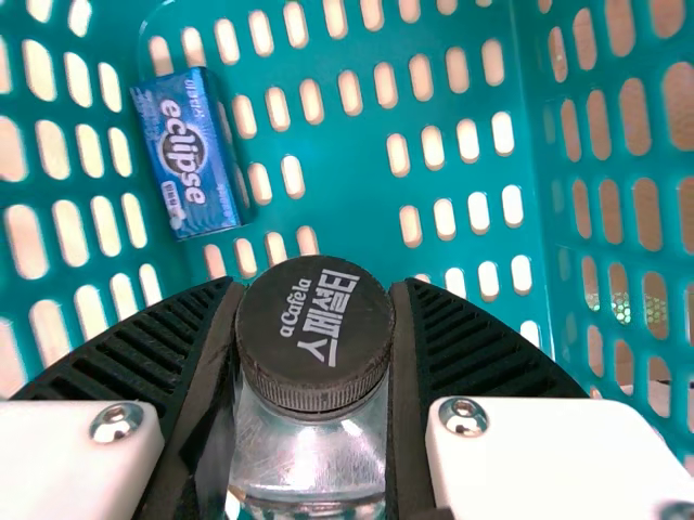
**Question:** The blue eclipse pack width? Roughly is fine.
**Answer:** 4 cm

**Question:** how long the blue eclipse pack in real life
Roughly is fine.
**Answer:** 8 cm

